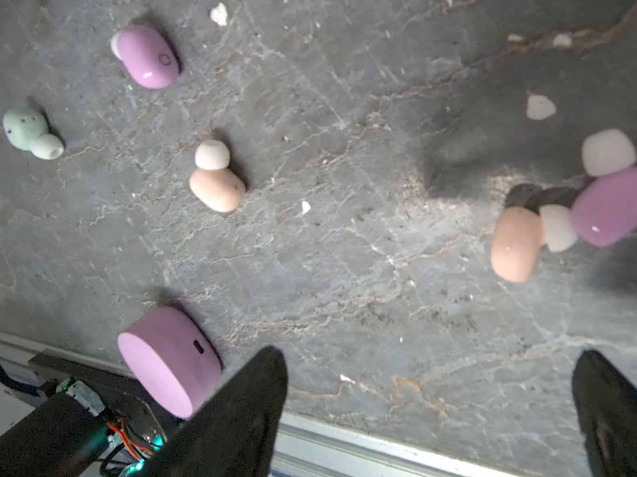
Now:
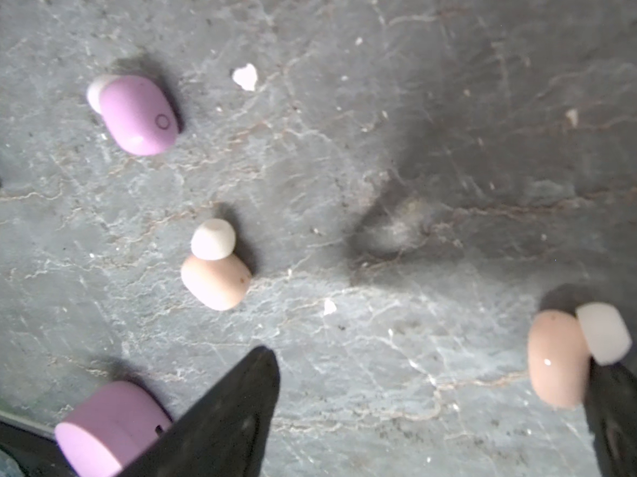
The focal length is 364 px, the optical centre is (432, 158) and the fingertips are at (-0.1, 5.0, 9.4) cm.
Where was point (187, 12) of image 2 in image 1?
out of view
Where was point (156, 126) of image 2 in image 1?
[160, 62]
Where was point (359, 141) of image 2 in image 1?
[304, 52]
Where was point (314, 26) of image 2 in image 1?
out of view
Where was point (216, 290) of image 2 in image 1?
[217, 193]
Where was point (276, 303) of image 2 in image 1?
[267, 211]
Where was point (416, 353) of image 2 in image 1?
[374, 236]
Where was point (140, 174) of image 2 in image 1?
[158, 114]
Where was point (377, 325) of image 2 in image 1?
[342, 216]
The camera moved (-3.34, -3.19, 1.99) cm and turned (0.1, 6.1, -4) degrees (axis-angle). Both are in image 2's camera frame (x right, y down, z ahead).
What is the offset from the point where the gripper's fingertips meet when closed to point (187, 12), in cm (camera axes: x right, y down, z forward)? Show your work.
In image 1: out of view, so can't triangulate
Depth by eye ≈ 9.8 cm
Right of the camera ≈ -6.6 cm
Down from the camera ≈ -3.7 cm
Offset = (right, down, depth) - fingertips = (-6.6, -3.7, 9.8) - (-0.1, 5.0, 9.4) = (-6.5, -8.7, 0.4) cm
Between the fingers? no
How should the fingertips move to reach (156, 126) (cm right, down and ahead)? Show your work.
In image 1: (160, 62)
Lens distortion: small
With the camera's turn undone = (160, 62) rotated by (-0.1, -6.1, 4) degrees = (103, 32)
Disparity in y = 32 - 126 = -94 px
Pixels from centre = 32 - 158 = -126 px
Depth = (focal length × move down - pixels from centre × move ahead) / disparity = (364 × (-3.19) - (-126) × 1.99) / (-94) = (-1161.16 - (-250.74)) / (-94) = -910.42 / (-94) = 9.7 cm
Right of the camera = (x - centre x) × depth / focal length = (156 - 432) × 9.7 / 364 = -7.4 cm
Down from the camera = (y - centre y) × depth / focal length = (126 - 158) × 9.7 / 364 = -0.9 cm
Offset = (right, down, depth) - fingertips = (-7.4, -0.9, 9.7) - (-0.1, 5.0, 9.4) = (-7.3, -5.9, 0.3) cm
Between the fingers? no
